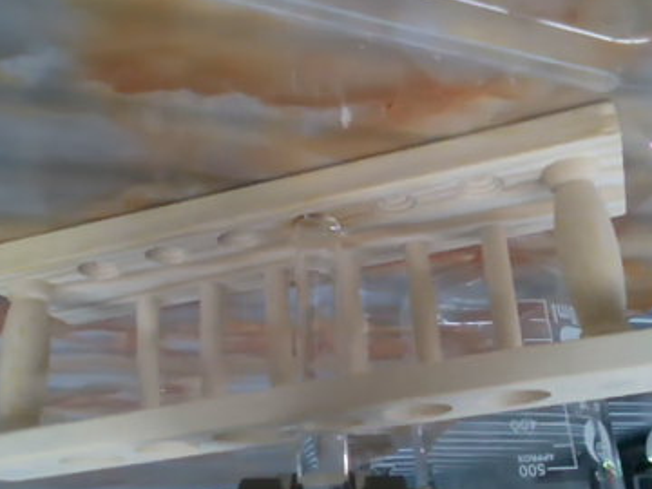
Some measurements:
> What's the 3D distance the spot at pixel (165,334) to the wooden rack @ (296,201)?
Roughly 17.7 centimeters
> How far away does the wooden rack @ (296,201) sit from the point where this was shot?
Roughly 27.4 centimeters
> Depth of the spot at pixel (196,169) from the viewer?
Roughly 27.1 centimeters
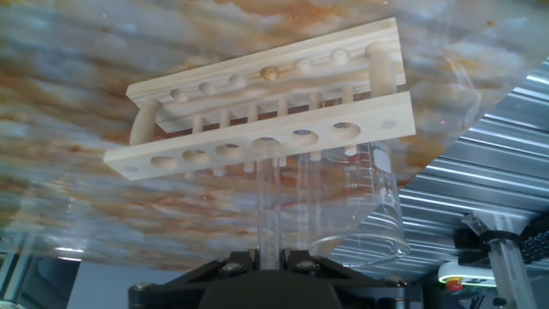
> What's the 3D distance the spot at pixel (102,203) to the pale wooden test tube rack @ (267,102)?
Roughly 36.5 centimeters
> How far away does the pale wooden test tube rack @ (267,102) sit from the point where this was shot?
Roughly 35.0 centimeters
> Depth of the spot at pixel (482,147) from the viewer?
Roughly 42.1 centimeters
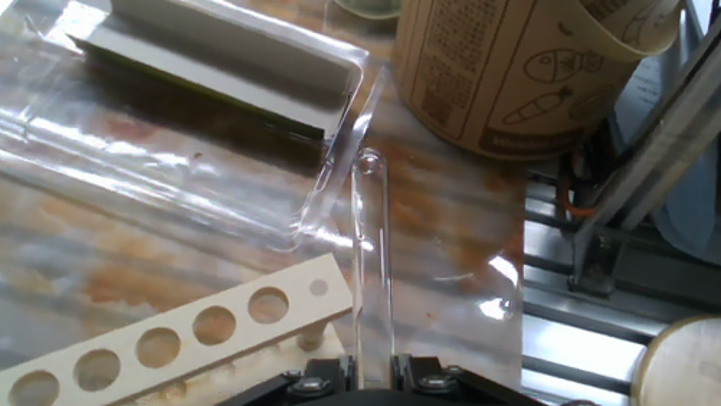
> What's the 3D distance the rack @ (137,356) to the spot at pixel (58,321)?
Roughly 11.8 centimeters
> How far away does the rack @ (137,356) sit from the point where this was shot?
Roughly 33.2 centimeters
> Depth of the tall paper bucket @ (540,32) from the viewer?
Roughly 41.2 centimeters
